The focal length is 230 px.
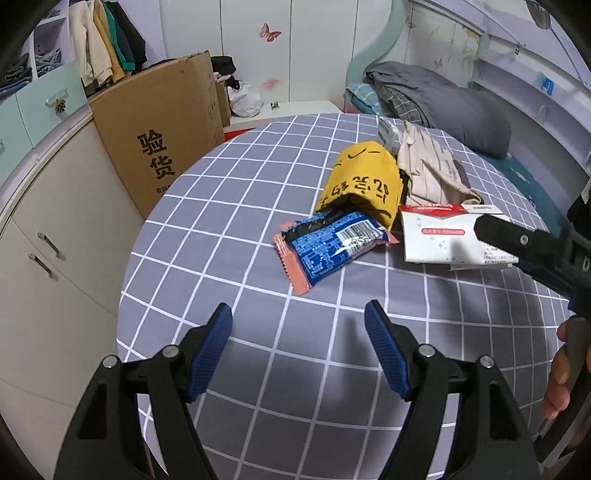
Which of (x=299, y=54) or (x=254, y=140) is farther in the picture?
(x=299, y=54)

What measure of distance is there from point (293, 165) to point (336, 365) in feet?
0.659

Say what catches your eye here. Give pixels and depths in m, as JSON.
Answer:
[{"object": "checked tablecloth", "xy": [229, 207], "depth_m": 0.202}, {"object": "yellow packet", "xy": [360, 181], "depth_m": 0.161}]

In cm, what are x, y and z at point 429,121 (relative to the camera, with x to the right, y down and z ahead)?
(59.9, -56.8, 78.9)

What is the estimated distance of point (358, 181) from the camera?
0.162m

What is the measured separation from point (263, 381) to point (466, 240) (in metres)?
0.170

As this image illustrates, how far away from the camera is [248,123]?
1.059 m

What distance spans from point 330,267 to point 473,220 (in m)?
0.123

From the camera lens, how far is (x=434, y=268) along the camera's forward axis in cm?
16.1

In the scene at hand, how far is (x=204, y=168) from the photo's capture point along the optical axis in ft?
0.801

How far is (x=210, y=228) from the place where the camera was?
187 mm

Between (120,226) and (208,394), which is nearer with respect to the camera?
(208,394)

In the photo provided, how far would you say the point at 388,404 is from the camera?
10.4 cm

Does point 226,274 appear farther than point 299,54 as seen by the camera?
No

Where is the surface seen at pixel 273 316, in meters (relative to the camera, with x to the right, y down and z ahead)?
(-0.016, 0.045, 0.141)

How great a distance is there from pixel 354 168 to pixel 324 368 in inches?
5.85

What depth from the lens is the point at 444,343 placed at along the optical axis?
0.124 meters

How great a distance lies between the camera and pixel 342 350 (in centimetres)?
12.7
